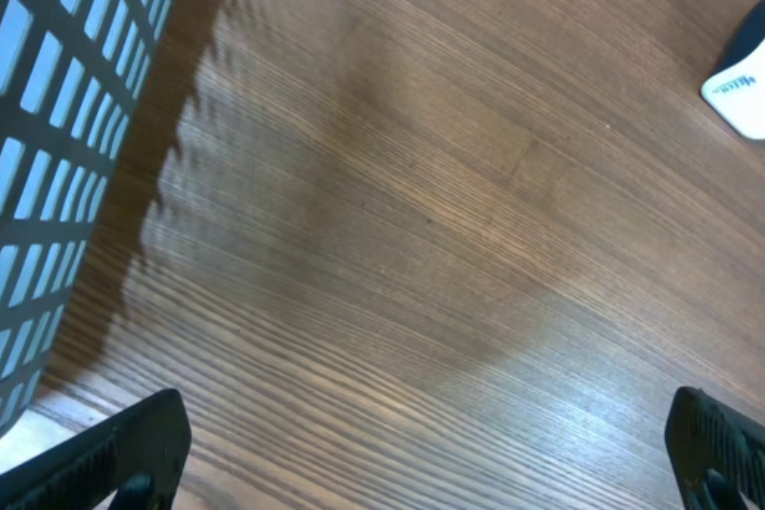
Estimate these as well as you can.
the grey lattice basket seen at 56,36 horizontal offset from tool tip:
Left: 5 inches
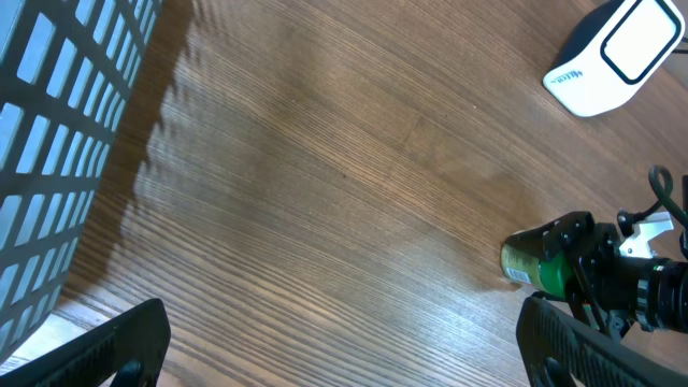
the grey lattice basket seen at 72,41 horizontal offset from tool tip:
Left: 5 inches
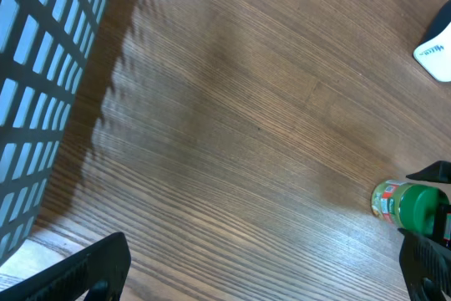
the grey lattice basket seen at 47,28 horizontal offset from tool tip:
Left: 5 inches
